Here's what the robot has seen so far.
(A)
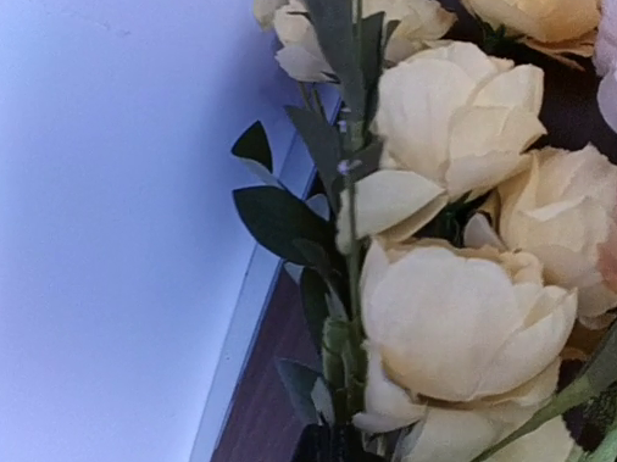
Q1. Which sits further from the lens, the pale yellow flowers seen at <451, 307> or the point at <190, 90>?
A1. the point at <190, 90>

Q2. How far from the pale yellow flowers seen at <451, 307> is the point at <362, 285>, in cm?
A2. about 2.2 centimeters

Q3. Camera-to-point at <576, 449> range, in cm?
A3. about 7.2 centimeters

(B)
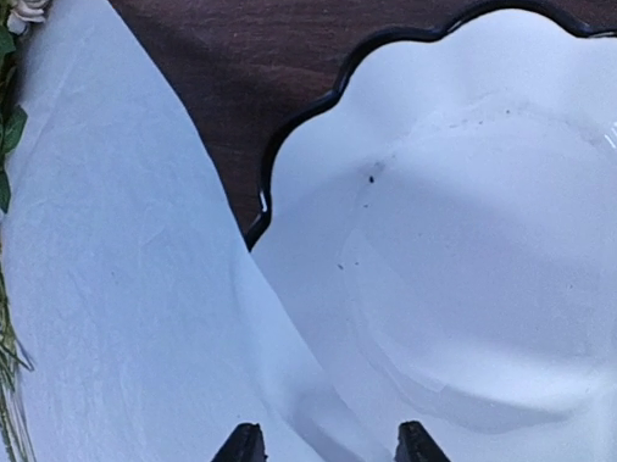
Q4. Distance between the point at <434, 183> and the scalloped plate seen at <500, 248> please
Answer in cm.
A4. about 2.9 centimeters

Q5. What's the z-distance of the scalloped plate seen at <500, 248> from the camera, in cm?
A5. about 11.8 centimeters

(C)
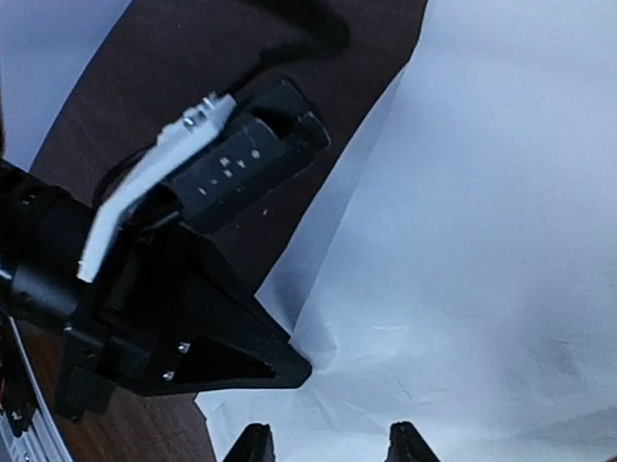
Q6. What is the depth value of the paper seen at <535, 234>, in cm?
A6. about 17.0 centimeters

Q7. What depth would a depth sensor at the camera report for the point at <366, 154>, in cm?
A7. about 22.1 centimeters

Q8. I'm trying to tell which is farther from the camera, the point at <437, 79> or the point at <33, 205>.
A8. the point at <437, 79>

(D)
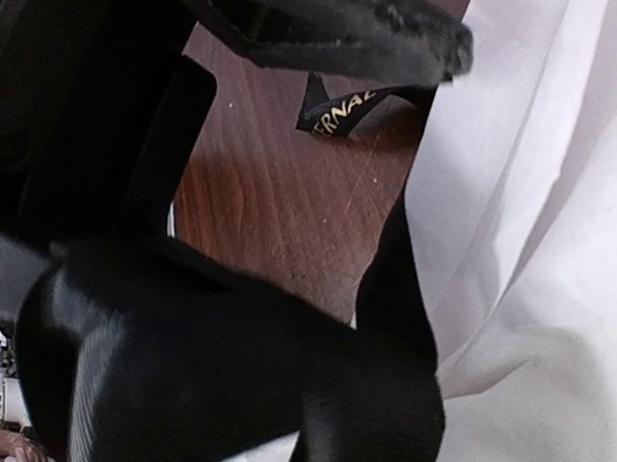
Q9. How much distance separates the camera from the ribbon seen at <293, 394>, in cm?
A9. about 5.6 centimeters

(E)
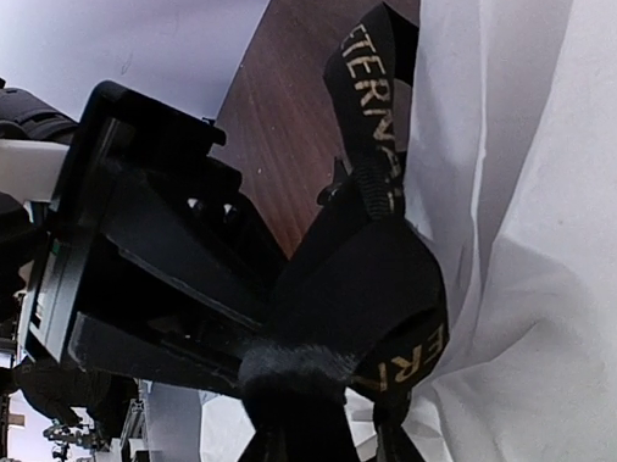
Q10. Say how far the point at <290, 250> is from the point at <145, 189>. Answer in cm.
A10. about 20.3 centimeters

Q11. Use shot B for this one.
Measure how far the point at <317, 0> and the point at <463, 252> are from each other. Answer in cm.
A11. about 11.2 centimeters

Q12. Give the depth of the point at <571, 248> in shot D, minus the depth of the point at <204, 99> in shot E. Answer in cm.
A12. -47.2 centimeters

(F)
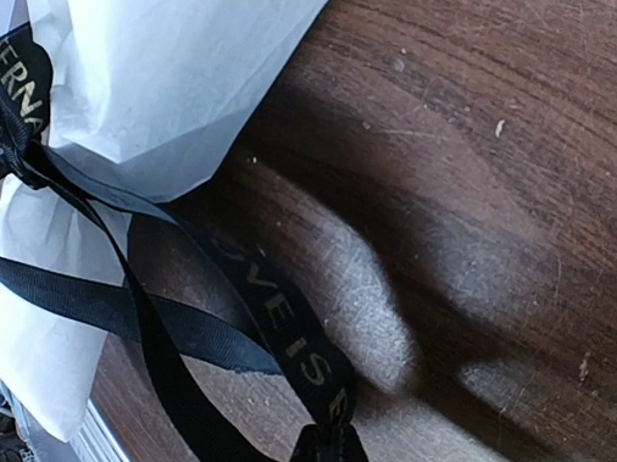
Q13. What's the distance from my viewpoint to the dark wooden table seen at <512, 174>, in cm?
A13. about 8.5 centimeters

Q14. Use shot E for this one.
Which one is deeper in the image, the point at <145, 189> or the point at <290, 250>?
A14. the point at <290, 250>

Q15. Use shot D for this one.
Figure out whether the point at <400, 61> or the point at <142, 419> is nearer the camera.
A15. the point at <142, 419>

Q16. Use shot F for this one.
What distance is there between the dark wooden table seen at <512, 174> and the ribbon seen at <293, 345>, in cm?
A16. about 6.3 centimeters

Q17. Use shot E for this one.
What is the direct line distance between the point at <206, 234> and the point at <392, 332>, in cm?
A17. about 5.3 centimeters

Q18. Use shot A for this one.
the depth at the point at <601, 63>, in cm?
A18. about 8.5 centimeters

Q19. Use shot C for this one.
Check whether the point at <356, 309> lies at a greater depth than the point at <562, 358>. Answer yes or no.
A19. yes

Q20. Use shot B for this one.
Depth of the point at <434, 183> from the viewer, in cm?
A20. about 12.5 centimeters

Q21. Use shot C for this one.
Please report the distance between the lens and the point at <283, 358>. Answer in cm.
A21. about 17.7 centimeters

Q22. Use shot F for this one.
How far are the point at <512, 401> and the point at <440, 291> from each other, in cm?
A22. about 3.5 centimeters

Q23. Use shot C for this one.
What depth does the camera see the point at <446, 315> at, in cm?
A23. about 18.1 centimeters

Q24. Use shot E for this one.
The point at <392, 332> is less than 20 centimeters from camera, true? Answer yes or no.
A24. yes

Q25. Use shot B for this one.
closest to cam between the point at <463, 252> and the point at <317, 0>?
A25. the point at <463, 252>

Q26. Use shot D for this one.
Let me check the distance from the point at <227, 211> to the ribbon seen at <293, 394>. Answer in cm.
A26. about 23.7 centimeters

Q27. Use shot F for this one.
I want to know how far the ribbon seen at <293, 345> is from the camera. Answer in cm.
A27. about 9.0 centimeters

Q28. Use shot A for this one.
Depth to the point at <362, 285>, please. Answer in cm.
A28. about 8.8 centimeters

